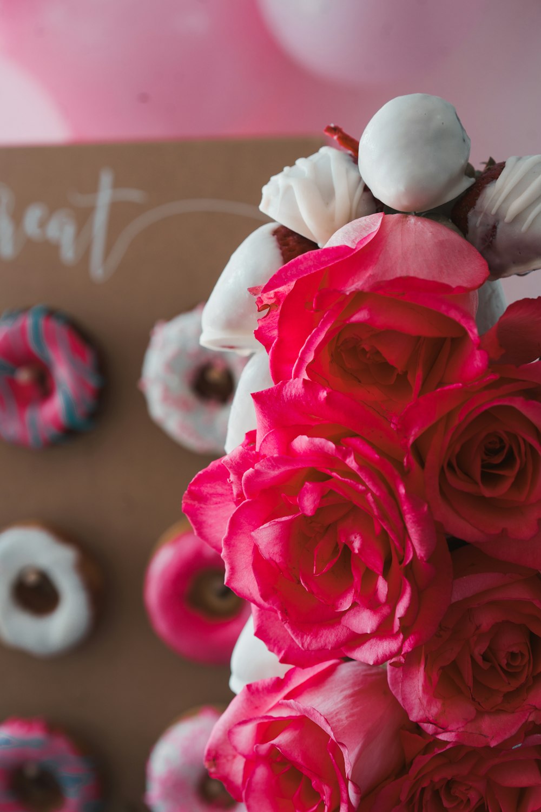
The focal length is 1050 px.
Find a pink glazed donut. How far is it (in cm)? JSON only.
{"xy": [191, 597], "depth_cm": 59.5}
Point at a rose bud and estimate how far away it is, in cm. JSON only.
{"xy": [377, 312], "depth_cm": 30.5}
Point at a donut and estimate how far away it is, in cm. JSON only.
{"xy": [188, 384], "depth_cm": 58.1}
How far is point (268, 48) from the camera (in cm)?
58.9
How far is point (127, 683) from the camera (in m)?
0.610
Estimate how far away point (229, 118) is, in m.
0.603
